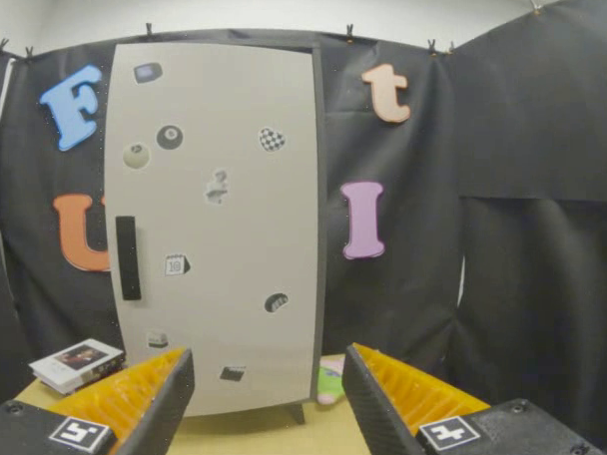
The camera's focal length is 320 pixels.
Prompt: Which is the closer of the two, point (441,326) or the tall white shoe cabinet located at (222,223)?
A. the tall white shoe cabinet located at (222,223)
B. point (441,326)
Response: A.

Prompt: Checking: how far is the small white box located at (77,364) from my camera right now?
A. 128 cm
B. 64 cm
Response: B.

Prompt: Tell me the distance from the camera to point (52,386).
A. 53 cm
B. 96 cm
Response: A.

Prompt: What's the depth of point (290,32) in this frame?
A. 18 cm
B. 59 cm
C. 33 cm
D. 106 cm
Response: D.

Prompt: Seen from the camera, which is farther off, point (418,53) or point (503,101)?
A. point (503,101)
B. point (418,53)
Response: B.

Prompt: What's the camera's distance to point (45,88)?
A. 85 cm
B. 53 cm
Response: A.

Prompt: Looking at this photo, what's the depth of point (403,88)?
A. 56 cm
B. 115 cm
C. 27 cm
Response: B.

Prompt: Give me the direct distance from the small white box located at (77,364) to point (45,88).
A. 119 cm
B. 73 cm
Response: A.

